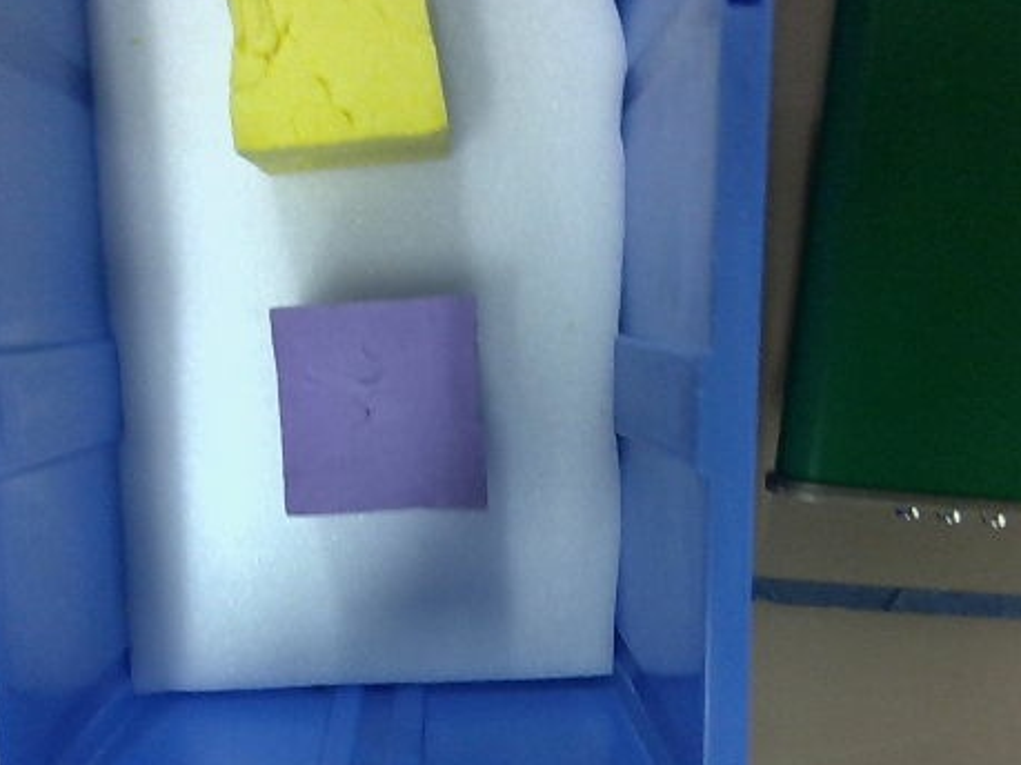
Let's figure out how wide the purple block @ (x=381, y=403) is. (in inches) 2.3 in
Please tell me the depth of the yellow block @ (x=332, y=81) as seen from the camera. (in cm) 28.1 cm
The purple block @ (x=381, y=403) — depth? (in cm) 29.7 cm
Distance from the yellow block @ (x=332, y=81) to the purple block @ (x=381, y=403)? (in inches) 3.5 in
